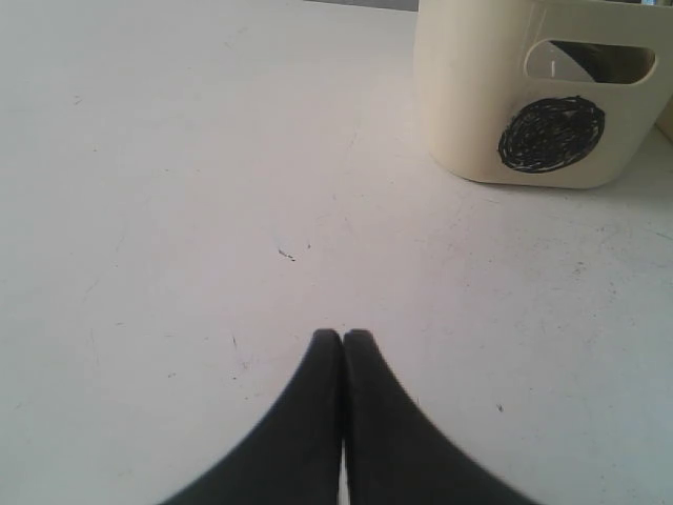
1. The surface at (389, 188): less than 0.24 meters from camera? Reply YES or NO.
NO
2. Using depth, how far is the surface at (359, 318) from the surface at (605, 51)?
23.6 centimeters or so.
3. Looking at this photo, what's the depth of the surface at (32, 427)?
I'd say 23.9 centimeters.
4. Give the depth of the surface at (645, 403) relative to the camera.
27.1 centimeters from the camera.
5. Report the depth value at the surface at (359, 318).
30.0 centimeters from the camera.
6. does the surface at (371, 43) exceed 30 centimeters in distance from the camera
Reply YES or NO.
YES
